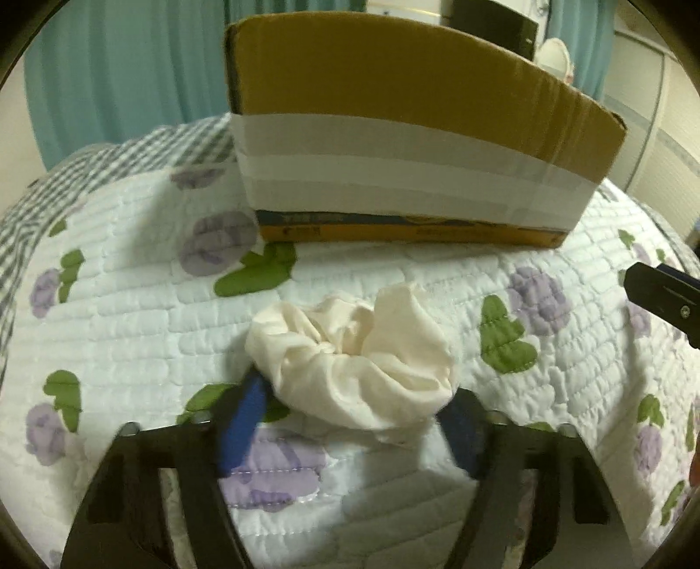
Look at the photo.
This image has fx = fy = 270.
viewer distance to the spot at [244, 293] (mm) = 126
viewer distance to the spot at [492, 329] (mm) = 123
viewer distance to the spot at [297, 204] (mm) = 115
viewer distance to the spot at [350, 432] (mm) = 98
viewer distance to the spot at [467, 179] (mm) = 103
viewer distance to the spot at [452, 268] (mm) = 140
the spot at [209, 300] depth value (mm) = 123
